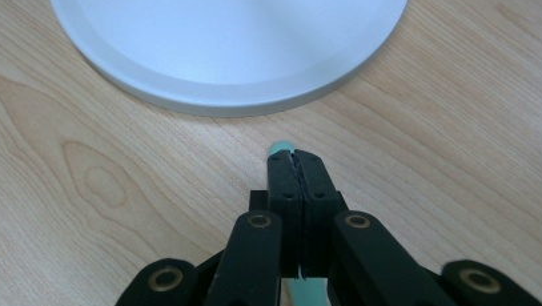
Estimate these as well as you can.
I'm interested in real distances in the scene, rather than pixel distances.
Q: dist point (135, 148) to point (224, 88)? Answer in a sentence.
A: The actual distance between point (135, 148) and point (224, 88) is close to 5.3 cm.
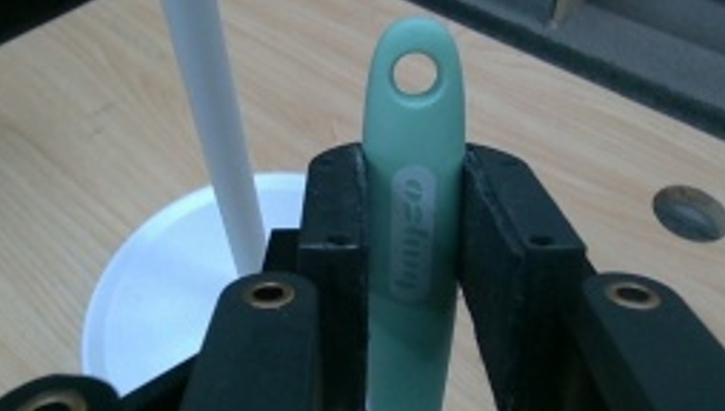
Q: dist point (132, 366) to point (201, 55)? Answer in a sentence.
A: The actual distance between point (132, 366) and point (201, 55) is close to 20.2 cm.
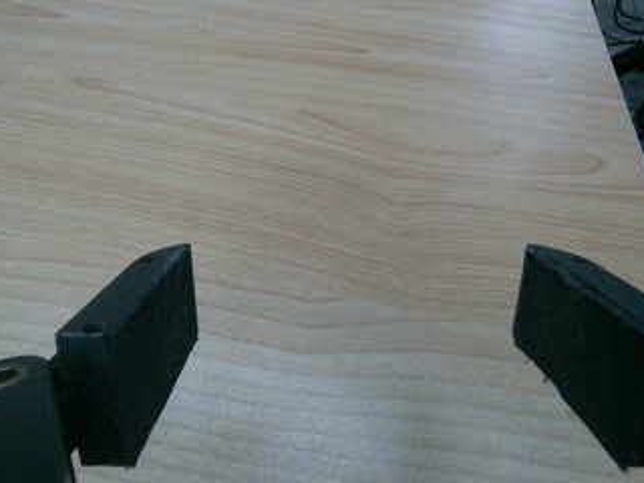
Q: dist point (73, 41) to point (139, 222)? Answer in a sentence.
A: The actual distance between point (73, 41) and point (139, 222) is close to 13.5 cm.
